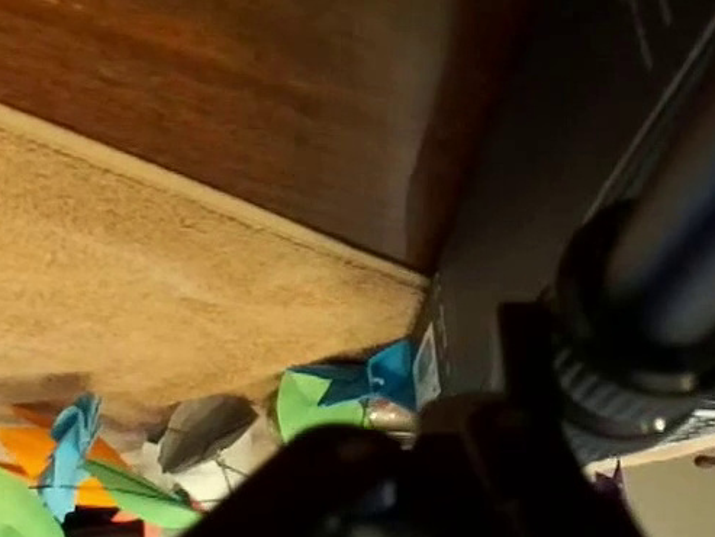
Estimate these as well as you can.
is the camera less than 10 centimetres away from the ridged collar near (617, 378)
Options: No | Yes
No
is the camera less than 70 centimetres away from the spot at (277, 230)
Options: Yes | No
Yes
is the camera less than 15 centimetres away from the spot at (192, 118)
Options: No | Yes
No
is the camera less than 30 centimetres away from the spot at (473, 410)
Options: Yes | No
Yes
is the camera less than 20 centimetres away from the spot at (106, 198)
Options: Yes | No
No
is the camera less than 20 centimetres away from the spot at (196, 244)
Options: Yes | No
No
